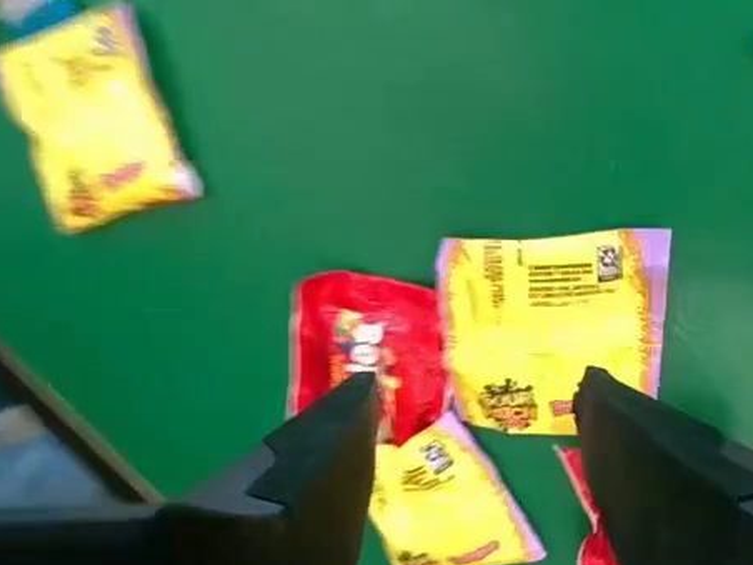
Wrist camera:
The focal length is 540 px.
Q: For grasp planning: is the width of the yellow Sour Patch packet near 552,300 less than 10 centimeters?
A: yes
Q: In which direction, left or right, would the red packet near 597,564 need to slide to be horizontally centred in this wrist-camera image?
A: left
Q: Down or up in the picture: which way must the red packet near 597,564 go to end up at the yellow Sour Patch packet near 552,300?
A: up
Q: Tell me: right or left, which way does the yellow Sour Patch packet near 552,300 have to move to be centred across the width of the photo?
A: left
